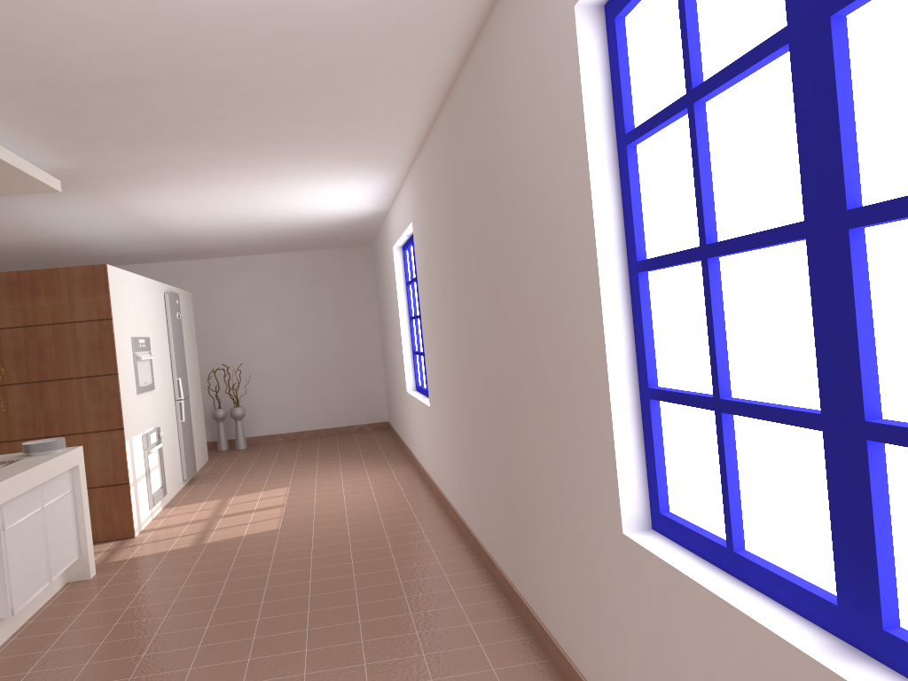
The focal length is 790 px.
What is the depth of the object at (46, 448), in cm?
464.1
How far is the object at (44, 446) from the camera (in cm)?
464.1
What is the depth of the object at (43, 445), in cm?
464.0
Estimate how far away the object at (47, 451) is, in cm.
464.1
